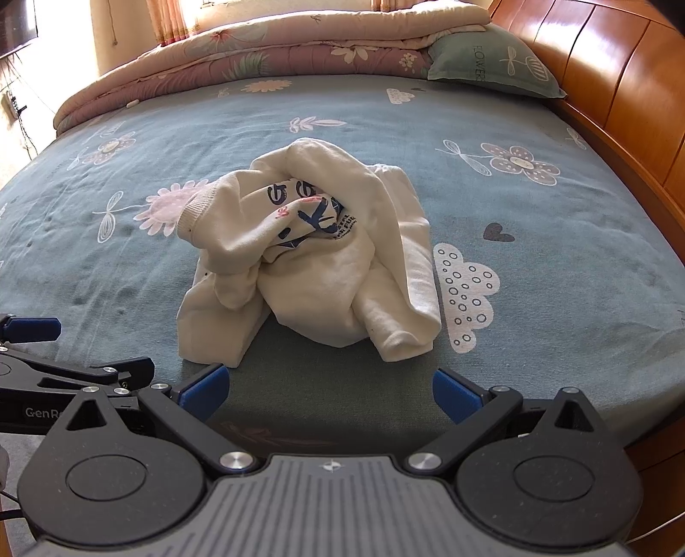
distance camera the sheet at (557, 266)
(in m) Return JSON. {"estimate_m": 0.318}
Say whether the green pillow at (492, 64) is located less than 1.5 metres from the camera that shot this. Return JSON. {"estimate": true}
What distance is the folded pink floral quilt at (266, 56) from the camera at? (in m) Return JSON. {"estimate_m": 0.828}
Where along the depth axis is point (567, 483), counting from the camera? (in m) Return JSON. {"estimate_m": 0.040}
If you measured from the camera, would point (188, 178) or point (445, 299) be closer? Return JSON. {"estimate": "point (445, 299)"}
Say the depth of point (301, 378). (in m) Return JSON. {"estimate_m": 0.260}
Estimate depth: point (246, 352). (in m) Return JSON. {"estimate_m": 0.273}
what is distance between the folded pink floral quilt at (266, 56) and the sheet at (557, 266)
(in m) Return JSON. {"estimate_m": 1.039}
